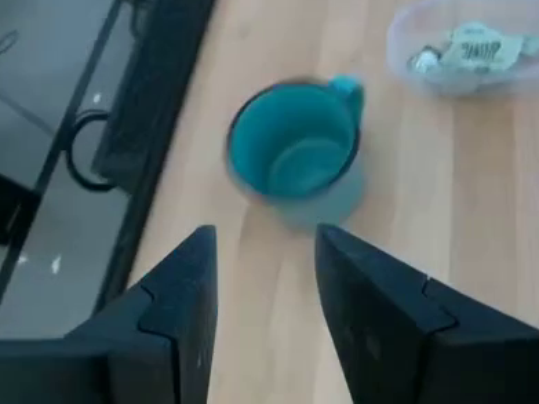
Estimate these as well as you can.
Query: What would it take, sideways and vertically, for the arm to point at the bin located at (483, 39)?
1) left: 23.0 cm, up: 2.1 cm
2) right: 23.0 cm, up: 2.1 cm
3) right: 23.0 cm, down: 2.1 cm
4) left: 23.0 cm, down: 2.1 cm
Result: 2)
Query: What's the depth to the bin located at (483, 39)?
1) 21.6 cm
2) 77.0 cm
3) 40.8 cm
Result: 3)
